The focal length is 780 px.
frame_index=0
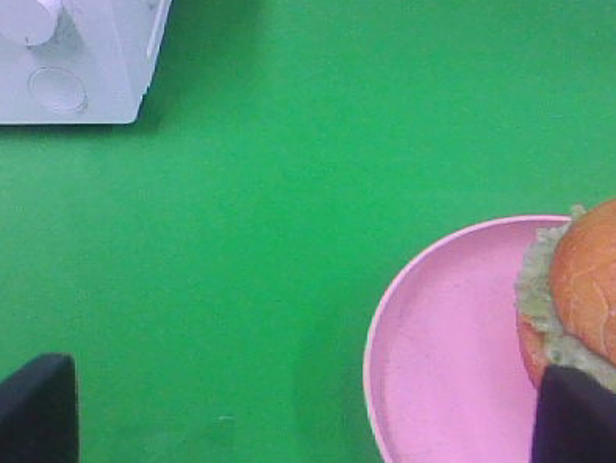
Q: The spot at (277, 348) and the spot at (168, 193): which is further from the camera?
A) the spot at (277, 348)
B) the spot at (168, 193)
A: B) the spot at (168, 193)
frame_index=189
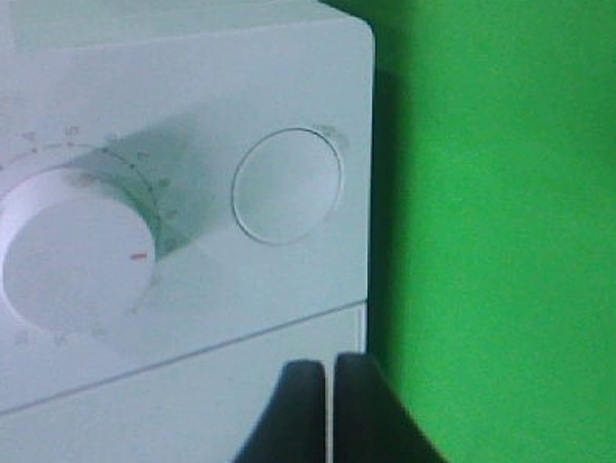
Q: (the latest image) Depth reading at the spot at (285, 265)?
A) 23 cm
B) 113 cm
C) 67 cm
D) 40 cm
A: A) 23 cm
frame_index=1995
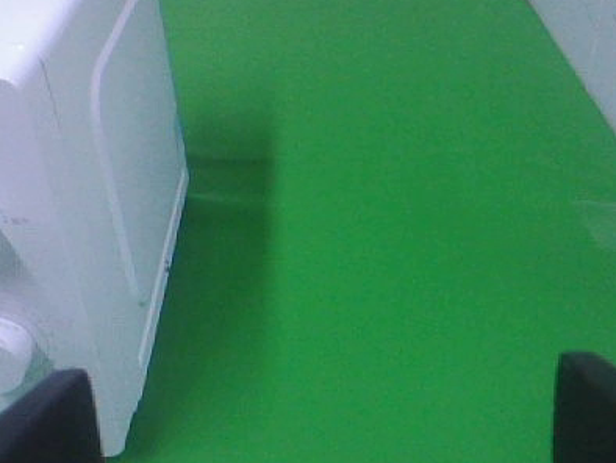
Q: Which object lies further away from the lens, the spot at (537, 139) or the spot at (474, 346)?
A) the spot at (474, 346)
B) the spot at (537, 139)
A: B) the spot at (537, 139)
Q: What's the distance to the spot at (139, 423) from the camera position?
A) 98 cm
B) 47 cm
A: B) 47 cm
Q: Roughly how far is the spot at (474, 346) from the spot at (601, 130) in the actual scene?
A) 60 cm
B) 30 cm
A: B) 30 cm
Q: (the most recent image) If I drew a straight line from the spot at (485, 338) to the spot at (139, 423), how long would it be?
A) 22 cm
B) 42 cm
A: A) 22 cm
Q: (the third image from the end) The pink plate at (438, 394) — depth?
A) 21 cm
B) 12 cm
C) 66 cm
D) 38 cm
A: D) 38 cm
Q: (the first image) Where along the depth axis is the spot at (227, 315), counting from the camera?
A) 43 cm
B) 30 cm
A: A) 43 cm
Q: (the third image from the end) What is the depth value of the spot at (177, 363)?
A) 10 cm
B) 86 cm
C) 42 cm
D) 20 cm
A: C) 42 cm
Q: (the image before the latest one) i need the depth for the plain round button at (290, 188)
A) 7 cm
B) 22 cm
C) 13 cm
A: B) 22 cm
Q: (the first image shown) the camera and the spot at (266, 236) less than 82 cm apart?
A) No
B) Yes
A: B) Yes
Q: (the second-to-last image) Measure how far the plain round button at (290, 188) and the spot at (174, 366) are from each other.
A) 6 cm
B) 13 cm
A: A) 6 cm
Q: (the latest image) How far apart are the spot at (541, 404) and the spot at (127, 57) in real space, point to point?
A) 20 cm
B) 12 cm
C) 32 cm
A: C) 32 cm
